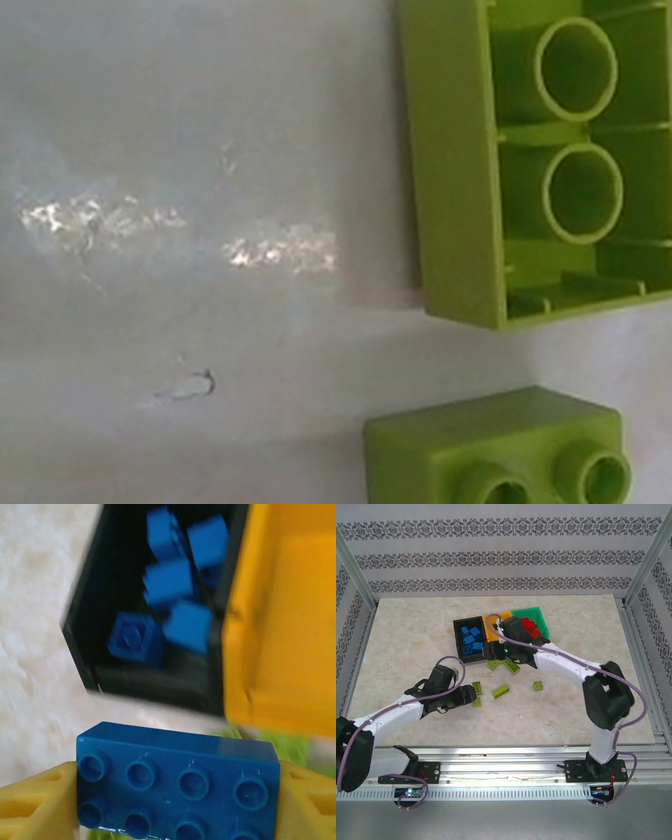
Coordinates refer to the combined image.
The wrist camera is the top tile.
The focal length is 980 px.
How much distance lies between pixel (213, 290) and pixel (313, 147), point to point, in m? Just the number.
0.023
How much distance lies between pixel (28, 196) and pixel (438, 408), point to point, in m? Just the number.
0.063
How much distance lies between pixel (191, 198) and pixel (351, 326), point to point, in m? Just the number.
0.029
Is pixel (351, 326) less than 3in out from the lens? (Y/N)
N
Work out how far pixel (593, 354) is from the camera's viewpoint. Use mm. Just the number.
155
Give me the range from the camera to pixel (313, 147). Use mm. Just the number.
133
